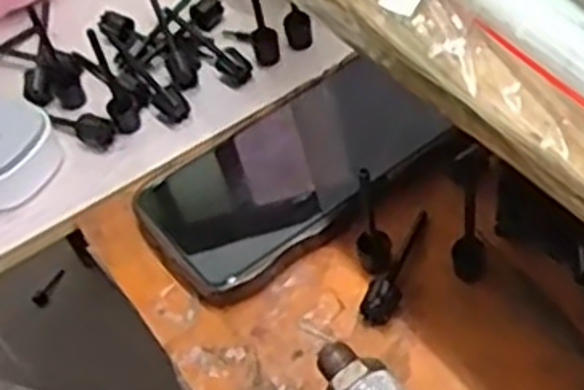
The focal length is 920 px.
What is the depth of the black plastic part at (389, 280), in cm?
41.0
